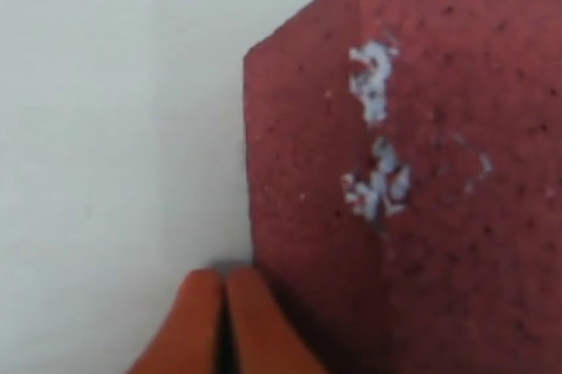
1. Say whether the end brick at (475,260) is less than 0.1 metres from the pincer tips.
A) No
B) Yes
B) Yes
